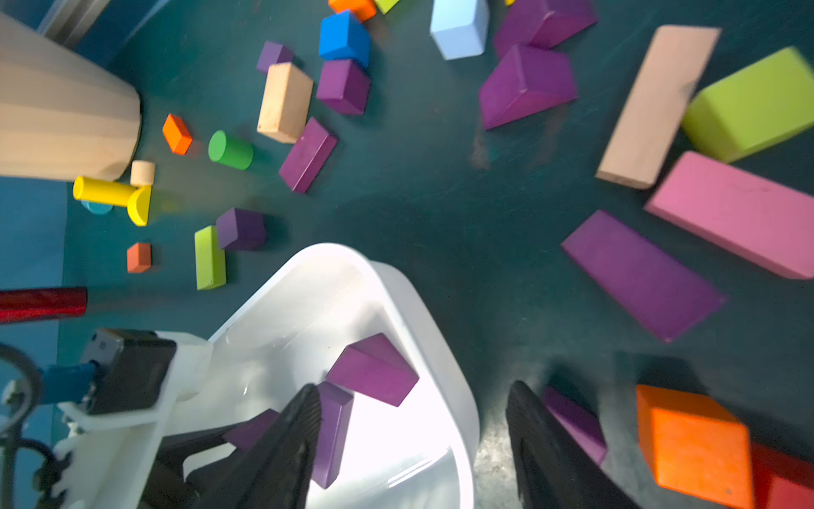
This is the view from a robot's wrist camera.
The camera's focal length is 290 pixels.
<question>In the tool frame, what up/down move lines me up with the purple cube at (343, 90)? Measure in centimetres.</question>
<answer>8.6 cm up</answer>
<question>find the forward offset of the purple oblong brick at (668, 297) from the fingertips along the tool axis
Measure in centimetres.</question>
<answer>roughly 4.5 cm</answer>
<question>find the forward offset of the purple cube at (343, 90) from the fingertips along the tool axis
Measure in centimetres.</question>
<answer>roughly 18.9 cm</answer>
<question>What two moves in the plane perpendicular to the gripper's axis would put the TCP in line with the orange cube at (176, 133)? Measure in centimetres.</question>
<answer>30.0 cm left, then 4.0 cm up</answer>
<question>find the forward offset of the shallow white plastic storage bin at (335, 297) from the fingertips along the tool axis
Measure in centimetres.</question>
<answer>roughly 12.8 cm</answer>
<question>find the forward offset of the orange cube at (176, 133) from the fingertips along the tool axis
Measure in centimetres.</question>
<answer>roughly 32.1 cm</answer>
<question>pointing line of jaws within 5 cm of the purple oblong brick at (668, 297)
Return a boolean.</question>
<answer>false</answer>
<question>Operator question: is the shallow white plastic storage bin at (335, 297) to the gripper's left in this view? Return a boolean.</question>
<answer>true</answer>
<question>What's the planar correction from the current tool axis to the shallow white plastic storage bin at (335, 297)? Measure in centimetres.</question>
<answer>6.0 cm left, then 5.5 cm down</answer>
